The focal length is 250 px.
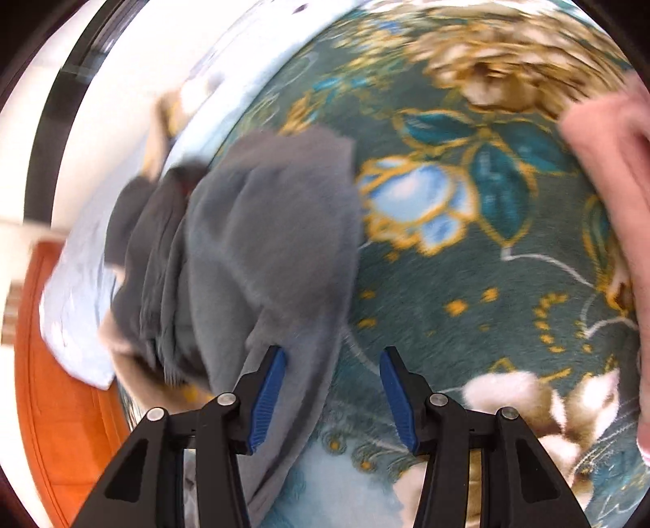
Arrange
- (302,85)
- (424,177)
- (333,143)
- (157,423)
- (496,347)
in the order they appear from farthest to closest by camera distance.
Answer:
(302,85) → (333,143) → (424,177) → (496,347) → (157,423)

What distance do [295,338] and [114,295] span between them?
0.31m

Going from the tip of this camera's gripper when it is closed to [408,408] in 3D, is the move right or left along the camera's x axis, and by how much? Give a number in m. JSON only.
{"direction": "right", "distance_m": 0.025}

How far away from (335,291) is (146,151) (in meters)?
0.45

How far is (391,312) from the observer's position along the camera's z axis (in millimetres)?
144

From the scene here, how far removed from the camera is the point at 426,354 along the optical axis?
12.9cm

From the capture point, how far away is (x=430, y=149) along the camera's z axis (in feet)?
0.44

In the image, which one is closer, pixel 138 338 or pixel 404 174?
pixel 404 174

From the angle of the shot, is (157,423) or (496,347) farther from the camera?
(496,347)

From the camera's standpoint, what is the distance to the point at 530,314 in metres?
0.10

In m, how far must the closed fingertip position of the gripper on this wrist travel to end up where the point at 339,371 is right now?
0.04

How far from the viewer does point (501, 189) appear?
4.28 inches

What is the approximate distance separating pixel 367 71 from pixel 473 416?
0.874 feet

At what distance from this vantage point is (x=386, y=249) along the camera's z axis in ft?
0.49

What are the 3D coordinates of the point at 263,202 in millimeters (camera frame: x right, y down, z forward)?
(-43, -55, 155)

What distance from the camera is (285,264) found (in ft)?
0.47

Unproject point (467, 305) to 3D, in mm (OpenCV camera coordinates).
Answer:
(74, 11, 118)

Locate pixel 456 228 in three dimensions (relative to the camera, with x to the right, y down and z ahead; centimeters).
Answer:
(7.2, -3.1, 12.4)

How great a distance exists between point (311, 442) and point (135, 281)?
10.41 inches

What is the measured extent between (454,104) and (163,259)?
287mm

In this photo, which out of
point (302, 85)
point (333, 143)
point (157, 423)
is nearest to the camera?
point (157, 423)

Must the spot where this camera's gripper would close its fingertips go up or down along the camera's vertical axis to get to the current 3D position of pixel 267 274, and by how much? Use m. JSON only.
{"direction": "up", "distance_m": 0.042}

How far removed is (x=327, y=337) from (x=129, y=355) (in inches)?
13.30

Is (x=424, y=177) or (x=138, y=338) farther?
(x=138, y=338)

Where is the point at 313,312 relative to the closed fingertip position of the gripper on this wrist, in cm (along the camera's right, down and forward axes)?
(-1.0, -2.0, 1.3)

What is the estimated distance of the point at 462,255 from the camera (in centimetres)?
12.2

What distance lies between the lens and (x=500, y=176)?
0.356 feet
